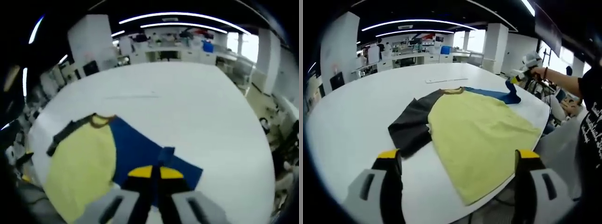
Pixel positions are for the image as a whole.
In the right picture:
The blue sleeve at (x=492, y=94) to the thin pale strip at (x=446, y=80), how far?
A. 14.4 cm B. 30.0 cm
B. 30.0 cm
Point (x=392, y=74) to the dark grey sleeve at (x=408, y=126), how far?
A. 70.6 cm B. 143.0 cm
A. 70.6 cm
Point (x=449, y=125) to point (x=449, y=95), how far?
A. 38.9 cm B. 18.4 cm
B. 18.4 cm
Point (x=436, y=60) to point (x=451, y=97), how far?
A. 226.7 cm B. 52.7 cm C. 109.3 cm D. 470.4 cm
A. 226.7 cm
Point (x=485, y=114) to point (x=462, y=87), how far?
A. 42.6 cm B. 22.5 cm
B. 22.5 cm
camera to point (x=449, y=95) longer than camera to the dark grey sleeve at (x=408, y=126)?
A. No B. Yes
B. Yes
